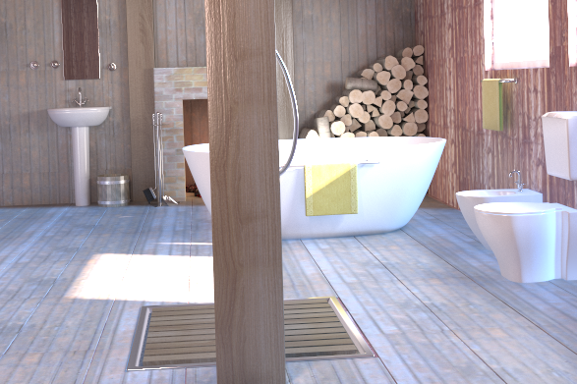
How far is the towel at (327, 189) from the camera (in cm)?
599.2
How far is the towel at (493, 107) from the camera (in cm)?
618.9
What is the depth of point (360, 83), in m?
8.322
